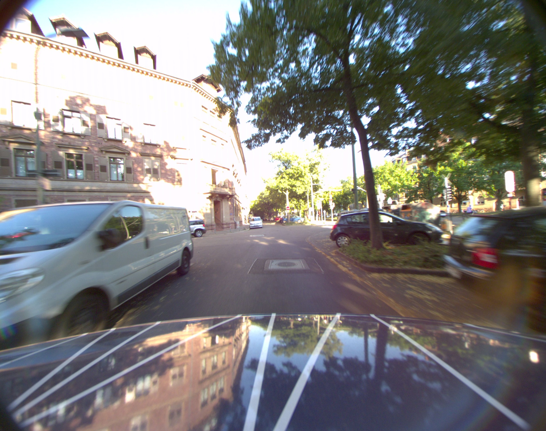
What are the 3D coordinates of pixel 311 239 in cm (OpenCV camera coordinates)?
(246, 140, 1255)

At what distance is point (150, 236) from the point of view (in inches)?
154

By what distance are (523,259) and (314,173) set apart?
3395 centimetres

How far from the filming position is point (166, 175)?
2005 centimetres

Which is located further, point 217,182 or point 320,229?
point 217,182

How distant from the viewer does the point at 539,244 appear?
7.57 feet

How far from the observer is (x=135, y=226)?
3.49m

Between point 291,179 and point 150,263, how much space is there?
97.4 ft

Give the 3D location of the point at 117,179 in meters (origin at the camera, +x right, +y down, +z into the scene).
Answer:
(-14.81, -3.59, 18.11)

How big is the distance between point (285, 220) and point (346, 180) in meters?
35.8

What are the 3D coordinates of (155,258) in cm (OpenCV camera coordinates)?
(-248, 85, 403)

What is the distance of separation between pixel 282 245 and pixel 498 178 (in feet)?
141

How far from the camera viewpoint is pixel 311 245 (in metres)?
10.1

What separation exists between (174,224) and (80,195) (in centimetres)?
1841

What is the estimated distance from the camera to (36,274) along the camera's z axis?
2.02m

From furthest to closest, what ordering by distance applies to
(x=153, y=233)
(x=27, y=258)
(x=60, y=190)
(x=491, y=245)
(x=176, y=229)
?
1. (x=60, y=190)
2. (x=176, y=229)
3. (x=153, y=233)
4. (x=491, y=245)
5. (x=27, y=258)

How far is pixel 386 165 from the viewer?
35.2 meters

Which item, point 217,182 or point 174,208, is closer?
point 174,208

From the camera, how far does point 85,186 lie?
55.2 ft

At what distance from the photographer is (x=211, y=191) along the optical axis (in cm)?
2192

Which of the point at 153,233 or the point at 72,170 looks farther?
the point at 72,170

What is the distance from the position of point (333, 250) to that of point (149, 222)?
23.0 feet

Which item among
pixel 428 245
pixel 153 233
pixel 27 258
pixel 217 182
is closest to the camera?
pixel 27 258
